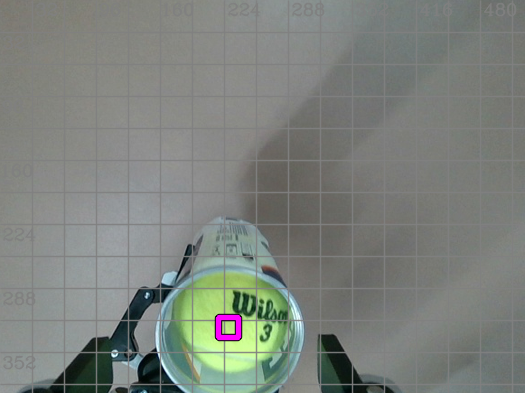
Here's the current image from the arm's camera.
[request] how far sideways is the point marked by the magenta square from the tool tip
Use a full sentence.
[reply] The arm's lateral step to align the jaws with the point marked by the magenta square is 0.6 centimetres to the right.
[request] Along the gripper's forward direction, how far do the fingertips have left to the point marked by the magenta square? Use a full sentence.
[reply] The axial distance from the jaws to the point marked by the magenta square is 3.1 centimetres.
